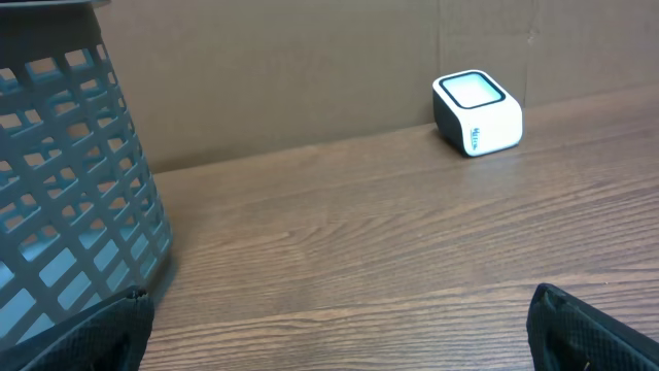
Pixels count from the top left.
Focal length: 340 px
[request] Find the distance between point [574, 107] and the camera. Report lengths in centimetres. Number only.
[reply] 54.3
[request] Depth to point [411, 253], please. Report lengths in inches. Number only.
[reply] 13.3
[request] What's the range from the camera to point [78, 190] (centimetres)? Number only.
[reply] 24.0
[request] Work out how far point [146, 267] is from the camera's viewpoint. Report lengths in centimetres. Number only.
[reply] 31.6
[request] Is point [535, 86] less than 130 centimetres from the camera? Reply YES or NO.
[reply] YES.
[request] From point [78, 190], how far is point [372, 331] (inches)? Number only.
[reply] 9.7
